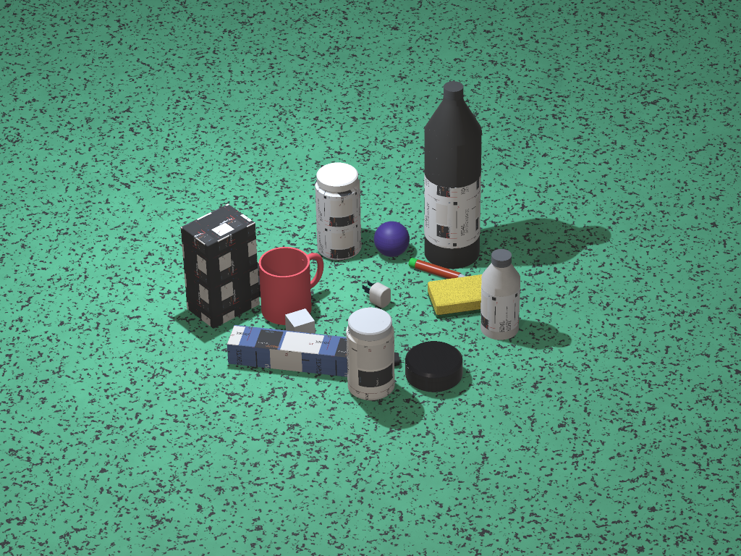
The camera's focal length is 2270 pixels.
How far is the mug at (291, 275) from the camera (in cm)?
356.2
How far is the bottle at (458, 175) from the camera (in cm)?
352.7
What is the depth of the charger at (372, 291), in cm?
358.8
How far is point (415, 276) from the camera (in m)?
3.563
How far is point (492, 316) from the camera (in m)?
3.411
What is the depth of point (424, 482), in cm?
318.2
